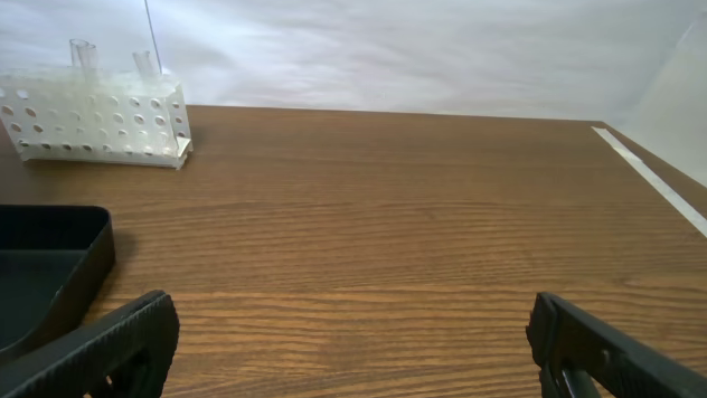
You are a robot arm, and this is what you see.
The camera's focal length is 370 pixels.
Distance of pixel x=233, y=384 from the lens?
9.1 inches
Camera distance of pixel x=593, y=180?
19.6 inches
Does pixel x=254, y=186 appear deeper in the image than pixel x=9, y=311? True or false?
true
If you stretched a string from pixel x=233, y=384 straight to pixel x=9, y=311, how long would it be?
6.8 inches
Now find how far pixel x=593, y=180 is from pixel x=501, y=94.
8.5 inches
